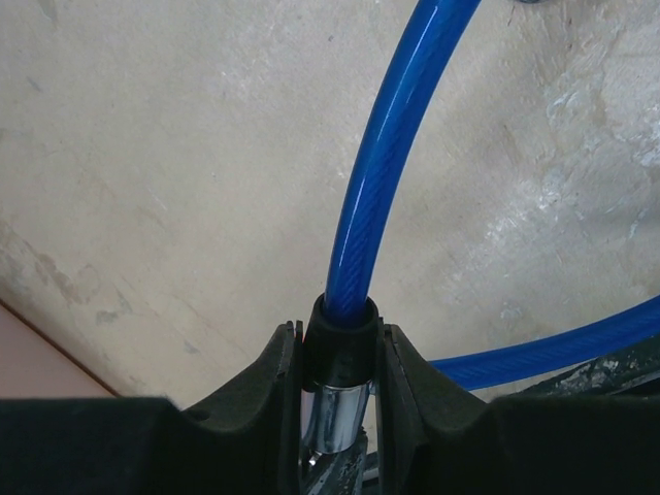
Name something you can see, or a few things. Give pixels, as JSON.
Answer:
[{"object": "blue cable", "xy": [368, 197]}]

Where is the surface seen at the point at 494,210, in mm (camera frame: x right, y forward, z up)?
(84, 226, 19)

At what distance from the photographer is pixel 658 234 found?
7.91 inches

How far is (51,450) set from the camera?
3.3 centimetres

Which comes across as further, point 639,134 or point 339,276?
point 639,134

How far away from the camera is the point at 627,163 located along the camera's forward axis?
0.190m

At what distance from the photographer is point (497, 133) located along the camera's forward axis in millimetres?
205

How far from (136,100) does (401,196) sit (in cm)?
17.1

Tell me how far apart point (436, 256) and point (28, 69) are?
0.939 ft

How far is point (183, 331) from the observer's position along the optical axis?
1.298 feet

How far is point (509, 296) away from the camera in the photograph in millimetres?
250

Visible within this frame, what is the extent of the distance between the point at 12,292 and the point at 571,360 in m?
0.528

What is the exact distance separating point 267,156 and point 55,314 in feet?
1.127

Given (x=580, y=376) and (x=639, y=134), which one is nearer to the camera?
(x=639, y=134)

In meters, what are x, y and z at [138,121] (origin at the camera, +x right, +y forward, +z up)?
(-0.119, 0.285, 0.079)

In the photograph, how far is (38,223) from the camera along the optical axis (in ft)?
1.276

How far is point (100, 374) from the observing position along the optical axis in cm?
50.7

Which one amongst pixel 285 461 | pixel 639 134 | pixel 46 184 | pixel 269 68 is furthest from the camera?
pixel 46 184
